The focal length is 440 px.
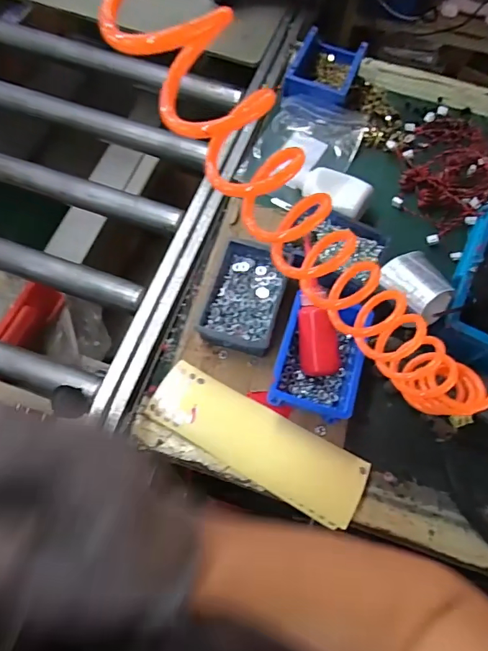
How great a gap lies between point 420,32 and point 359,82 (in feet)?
3.693

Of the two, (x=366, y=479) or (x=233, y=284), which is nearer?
(x=366, y=479)

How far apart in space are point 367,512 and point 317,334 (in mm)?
213

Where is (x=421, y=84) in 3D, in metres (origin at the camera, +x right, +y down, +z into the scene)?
(0.322, -0.436, 0.791)

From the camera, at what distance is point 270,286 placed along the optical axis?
58.8 cm

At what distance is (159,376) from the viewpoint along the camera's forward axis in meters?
0.555

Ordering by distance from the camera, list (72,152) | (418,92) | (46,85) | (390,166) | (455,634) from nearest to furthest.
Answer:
(455,634) → (390,166) → (418,92) → (46,85) → (72,152)

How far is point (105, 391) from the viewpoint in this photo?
56.9cm

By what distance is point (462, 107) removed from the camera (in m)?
0.765

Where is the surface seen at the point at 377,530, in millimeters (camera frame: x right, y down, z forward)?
(152, 234, 500)

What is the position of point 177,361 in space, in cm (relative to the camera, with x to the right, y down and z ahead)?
(-8.7, 4.6, 56.7)

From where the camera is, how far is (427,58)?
162.4cm

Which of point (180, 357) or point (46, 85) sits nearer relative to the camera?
point (180, 357)

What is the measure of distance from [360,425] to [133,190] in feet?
2.435

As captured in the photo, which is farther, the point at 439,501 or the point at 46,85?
the point at 46,85

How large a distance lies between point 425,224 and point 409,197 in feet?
0.181

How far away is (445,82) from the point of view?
790 millimetres

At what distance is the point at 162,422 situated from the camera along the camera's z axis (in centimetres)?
53.4

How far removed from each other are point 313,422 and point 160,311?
25.7 centimetres

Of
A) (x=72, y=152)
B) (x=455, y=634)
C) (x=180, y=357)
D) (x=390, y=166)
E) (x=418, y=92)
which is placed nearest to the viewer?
(x=455, y=634)

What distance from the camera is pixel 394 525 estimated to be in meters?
0.502

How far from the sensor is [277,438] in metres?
0.527

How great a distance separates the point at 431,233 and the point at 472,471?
0.338m
